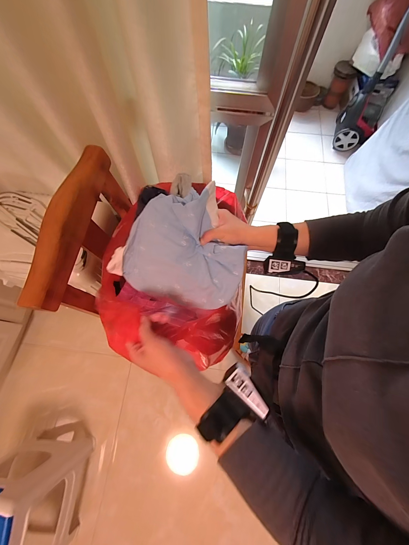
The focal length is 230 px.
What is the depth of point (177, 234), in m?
0.403
